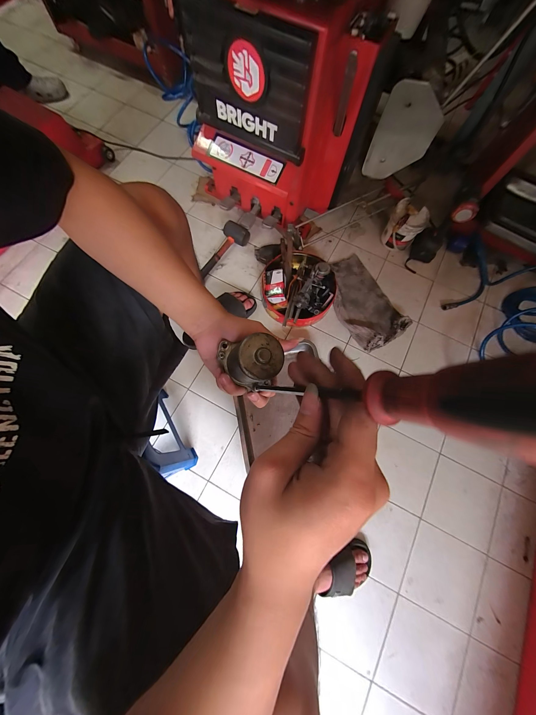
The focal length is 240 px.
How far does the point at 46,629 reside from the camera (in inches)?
9.87

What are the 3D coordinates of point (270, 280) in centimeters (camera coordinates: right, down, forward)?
(0.8, -25.2, 78.7)

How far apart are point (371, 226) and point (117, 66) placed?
1431 millimetres

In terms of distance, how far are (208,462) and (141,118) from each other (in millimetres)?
1451

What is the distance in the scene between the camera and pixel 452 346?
0.835 metres

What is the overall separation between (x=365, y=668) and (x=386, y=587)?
0.183 meters

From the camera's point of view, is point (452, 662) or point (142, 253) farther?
point (452, 662)

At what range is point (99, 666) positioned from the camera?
0.229 m

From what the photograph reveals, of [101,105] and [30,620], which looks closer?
[30,620]

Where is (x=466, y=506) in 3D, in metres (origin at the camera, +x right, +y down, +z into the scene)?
(0.572, 0.430, 0.690)

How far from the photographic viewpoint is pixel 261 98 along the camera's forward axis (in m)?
0.597

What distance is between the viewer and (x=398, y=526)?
2.257 ft

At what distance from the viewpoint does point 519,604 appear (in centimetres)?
65.3

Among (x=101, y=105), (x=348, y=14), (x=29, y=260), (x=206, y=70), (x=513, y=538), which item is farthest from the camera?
(x=101, y=105)

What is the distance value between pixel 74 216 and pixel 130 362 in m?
0.212

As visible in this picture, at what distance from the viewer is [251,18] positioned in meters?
0.500

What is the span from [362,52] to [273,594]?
984 millimetres

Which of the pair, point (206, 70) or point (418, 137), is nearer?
point (206, 70)

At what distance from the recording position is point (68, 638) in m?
0.242

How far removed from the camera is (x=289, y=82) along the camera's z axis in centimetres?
55.1

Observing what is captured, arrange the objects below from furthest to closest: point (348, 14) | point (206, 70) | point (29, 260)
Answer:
point (29, 260) → point (206, 70) → point (348, 14)

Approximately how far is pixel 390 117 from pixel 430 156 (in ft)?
2.180

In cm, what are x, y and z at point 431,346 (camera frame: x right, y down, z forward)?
(57.5, -3.8, 84.1)
